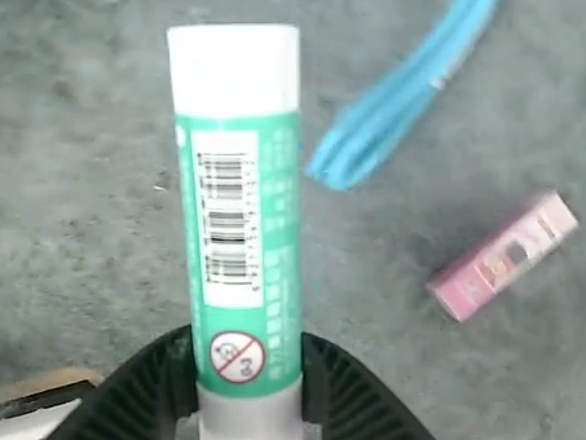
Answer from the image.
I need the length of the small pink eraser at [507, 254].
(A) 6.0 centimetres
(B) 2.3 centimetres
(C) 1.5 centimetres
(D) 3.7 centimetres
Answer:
A
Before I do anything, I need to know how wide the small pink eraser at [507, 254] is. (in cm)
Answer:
1.9 centimetres
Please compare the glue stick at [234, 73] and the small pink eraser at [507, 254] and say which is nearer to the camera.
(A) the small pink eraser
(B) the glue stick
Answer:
B
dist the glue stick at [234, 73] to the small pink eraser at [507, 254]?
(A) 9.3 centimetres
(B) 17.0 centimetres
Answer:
B
